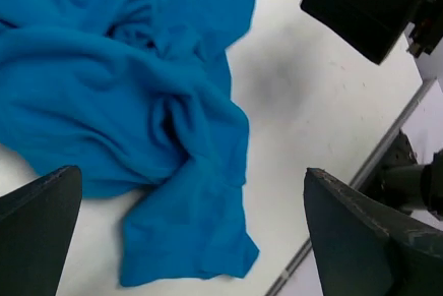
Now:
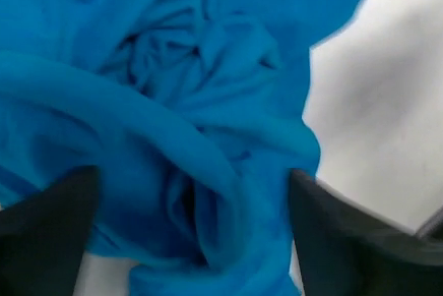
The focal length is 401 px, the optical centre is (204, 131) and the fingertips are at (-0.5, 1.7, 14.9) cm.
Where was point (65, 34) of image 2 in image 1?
[72, 21]
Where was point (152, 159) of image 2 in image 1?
[140, 93]
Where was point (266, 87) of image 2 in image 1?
[201, 66]
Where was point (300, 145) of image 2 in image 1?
[235, 113]
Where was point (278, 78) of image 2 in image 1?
[207, 69]
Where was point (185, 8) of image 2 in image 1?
[146, 5]
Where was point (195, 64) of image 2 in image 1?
[153, 51]
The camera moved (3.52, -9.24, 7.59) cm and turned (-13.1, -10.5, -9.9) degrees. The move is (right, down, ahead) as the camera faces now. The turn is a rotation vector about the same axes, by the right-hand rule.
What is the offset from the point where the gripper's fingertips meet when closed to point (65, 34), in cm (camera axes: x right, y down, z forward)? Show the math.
In image 1: (72, 21)
Lens distortion: small
Corrected for the turn = (72, 21) rotated by (13.1, 10.5, 9.9) degrees = (171, -96)
Shift in y = -96 - 34 = -130 px
Pixels from centre = -96 - 131 = -227 px
Depth = (focal length × move down - pixels from centre × move ahead) / shift = (401 × (-9.24) - (-227) × 7.59) / (-130) = (-3705.24 - (-1722.93)) / (-130) = -1982.31 / (-130) = 15.2 cm
Right of the camera = (x - centre x) × depth / focal length = (65 - 204) × 15.2 / 401 = -5.3 cm
Down from the camera = (y - centre y) × depth / focal length = (34 - 131) × 15.2 / 401 = -3.7 cm
From the fingertips = (right, down, depth) - fingertips = (-5.3, -3.7, 15.2) - (-0.5, 1.7, 14.9) = (-4.8, -5.4, 0.3) cm
Would the fingertips close on that exact spot? no
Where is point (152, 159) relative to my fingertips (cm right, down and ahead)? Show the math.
In image 1: (140, 93)
Lens distortion: small
Corrected for the turn = (140, 93) rotated by (13.1, 10.5, 9.9) degrees = (229, -7)
Shift in y = -7 - 159 = -166 px
Pixels from centre = -7 - 131 = -138 px
Depth = (focal length × move down - pixels from centre × move ahead) / shift = (401 × (-9.24) - (-138) × 7.59) / (-166) = (-3705.24 - (-1047.42)) / (-166) = -2657.82 / (-166) = 16.0 cm
Right of the camera = (x - centre x) × depth / focal length = (152 - 204) × 16.0 / 401 = -2.1 cm
Down from the camera = (y - centre y) × depth / focal length = (159 - 131) × 16.0 / 401 = 1.1 cm
From the fingertips = (right, down, depth) - fingertips = (-2.1, 1.1, 16.0) - (-0.5, 1.7, 14.9) = (-1.6, -0.6, 1.1) cm
Would the fingertips close on that exact spot? maybe
